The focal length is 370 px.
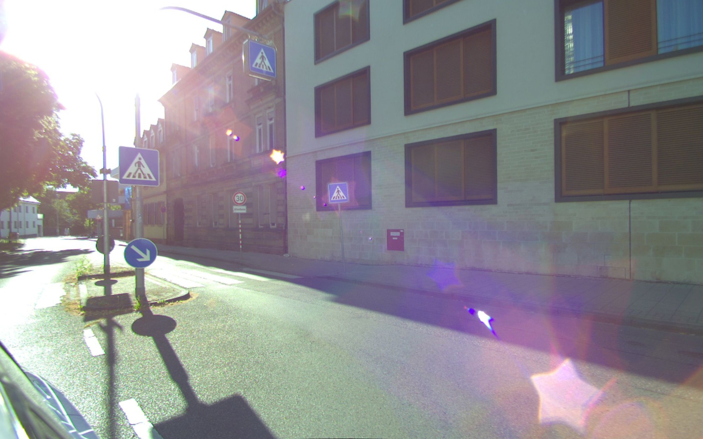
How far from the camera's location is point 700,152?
775 cm

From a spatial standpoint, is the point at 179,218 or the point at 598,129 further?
the point at 179,218

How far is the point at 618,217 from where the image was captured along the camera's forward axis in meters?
8.45

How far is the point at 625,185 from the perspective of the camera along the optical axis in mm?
8506

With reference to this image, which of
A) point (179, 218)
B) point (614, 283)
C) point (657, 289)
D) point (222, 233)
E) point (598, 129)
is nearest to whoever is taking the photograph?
point (657, 289)

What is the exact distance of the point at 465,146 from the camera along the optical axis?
11.0 m

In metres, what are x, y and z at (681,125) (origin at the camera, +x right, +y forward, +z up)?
(7.32, 7.96, 1.96)

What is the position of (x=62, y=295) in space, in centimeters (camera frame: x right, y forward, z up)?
(-615, 794, -162)

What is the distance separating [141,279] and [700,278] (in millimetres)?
13071

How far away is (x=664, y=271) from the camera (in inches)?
313

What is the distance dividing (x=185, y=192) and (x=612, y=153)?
2541cm

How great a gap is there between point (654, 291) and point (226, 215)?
65.5ft

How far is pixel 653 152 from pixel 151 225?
3592 centimetres

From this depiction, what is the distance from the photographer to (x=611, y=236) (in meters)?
8.54

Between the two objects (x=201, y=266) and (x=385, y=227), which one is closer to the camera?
(x=385, y=227)

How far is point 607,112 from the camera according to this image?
8721 millimetres

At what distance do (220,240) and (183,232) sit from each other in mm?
6234

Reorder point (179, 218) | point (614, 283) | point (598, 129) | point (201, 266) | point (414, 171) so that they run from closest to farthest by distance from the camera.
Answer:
point (614, 283)
point (598, 129)
point (414, 171)
point (201, 266)
point (179, 218)

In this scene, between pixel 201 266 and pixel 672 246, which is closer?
pixel 672 246

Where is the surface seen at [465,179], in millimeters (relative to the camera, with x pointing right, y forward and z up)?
(3611, 11052, 1152)

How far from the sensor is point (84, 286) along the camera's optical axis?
8.85 meters

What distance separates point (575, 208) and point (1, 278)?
53.5ft

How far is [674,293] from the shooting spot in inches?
258
